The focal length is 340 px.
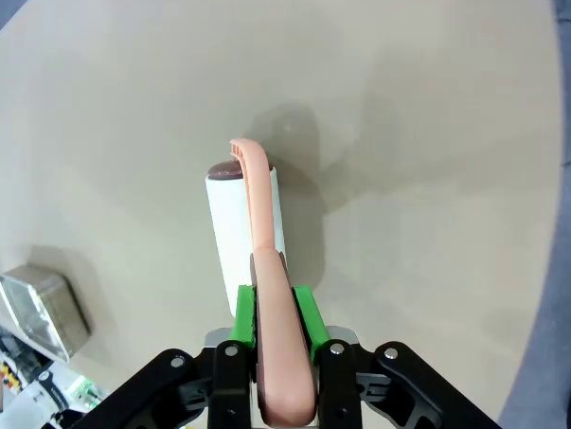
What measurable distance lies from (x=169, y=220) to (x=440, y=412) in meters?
0.257

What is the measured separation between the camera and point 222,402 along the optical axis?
0.081 meters

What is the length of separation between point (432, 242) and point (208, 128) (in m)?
0.174

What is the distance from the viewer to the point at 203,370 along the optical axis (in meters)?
0.100

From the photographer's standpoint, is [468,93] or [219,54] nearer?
[468,93]

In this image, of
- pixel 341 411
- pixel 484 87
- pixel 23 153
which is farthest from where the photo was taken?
pixel 23 153

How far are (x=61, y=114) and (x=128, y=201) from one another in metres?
0.132

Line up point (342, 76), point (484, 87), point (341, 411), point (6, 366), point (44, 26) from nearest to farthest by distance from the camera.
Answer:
point (341, 411) < point (484, 87) < point (342, 76) < point (44, 26) < point (6, 366)

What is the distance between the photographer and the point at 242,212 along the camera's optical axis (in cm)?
19.0

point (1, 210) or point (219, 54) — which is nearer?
point (219, 54)

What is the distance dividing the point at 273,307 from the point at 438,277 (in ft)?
0.454

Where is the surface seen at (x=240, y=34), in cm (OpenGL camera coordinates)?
(-3.0, 12.0, -20.8)

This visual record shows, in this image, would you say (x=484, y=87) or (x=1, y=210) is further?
(x=1, y=210)

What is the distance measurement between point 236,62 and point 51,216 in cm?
32.0

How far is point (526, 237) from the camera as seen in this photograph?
0.600 feet

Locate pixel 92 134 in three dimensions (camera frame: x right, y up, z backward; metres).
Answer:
(-0.186, 0.077, -0.290)

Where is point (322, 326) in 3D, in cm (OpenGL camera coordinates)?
(1.3, -4.0, -11.9)

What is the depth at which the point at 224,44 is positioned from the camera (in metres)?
0.214

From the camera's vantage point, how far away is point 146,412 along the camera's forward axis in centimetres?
8.0

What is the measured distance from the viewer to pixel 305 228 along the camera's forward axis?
24.0 centimetres

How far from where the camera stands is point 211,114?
0.236 meters

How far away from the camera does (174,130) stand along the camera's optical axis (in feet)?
0.829

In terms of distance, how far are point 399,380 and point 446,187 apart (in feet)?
0.453
